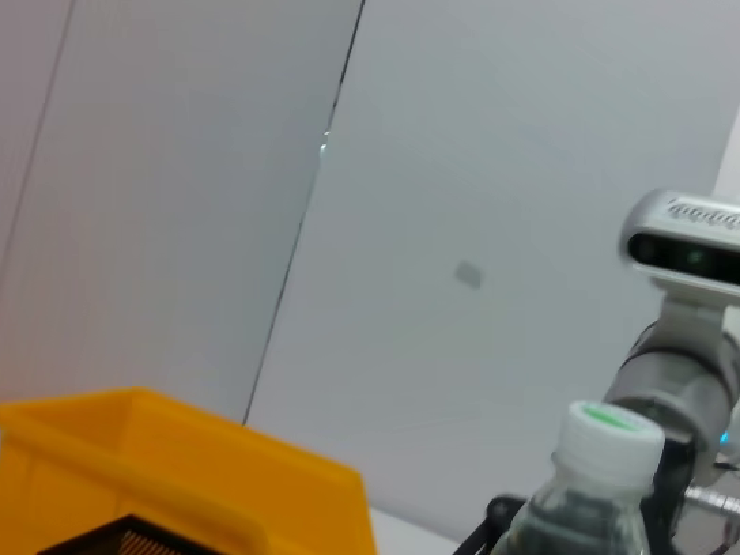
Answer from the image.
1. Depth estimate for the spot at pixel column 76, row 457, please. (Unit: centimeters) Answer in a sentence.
I'd say 45.9cm.
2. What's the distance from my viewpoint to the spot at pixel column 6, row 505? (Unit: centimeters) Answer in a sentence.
It's about 48.0cm away.
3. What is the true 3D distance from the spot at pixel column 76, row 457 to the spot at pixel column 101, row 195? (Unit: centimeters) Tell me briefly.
Straight line: 21.4cm.
